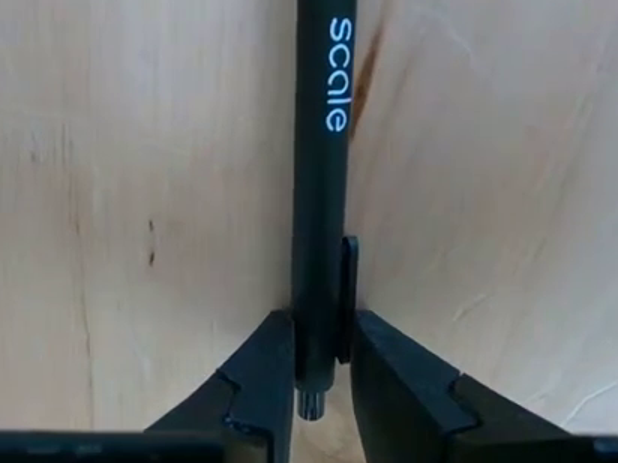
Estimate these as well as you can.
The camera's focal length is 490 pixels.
Which lies at the greater depth: the point at (372, 457) or the table at (78, 230)?
[A] the table at (78, 230) [B] the point at (372, 457)
=> A
What depth would a depth sensor at the camera report for the point at (314, 12)?
[A] 8.0 cm [B] 68.6 cm [C] 16.4 cm [D] 33.5 cm
=> A
Find the depth of the black pen at (317, 183).
[A] 36.1 cm [B] 17.9 cm [C] 72.8 cm [D] 8.9 cm
=> D
If I'm looking through this camera, how far away is the point at (417, 310)?
[A] 15.3 cm [B] 10.7 cm
=> B
What distance is the point at (288, 384) from the camera at?
[A] 26.5 cm [B] 14.6 cm [C] 8.1 cm
=> C
How far is the point at (416, 418) from me, looking through this camera?
[A] 6.1 cm [B] 3.5 cm
=> A
What depth would a depth sensor at the camera report for the point at (47, 117)?
[A] 9.0 cm [B] 18.0 cm
=> A
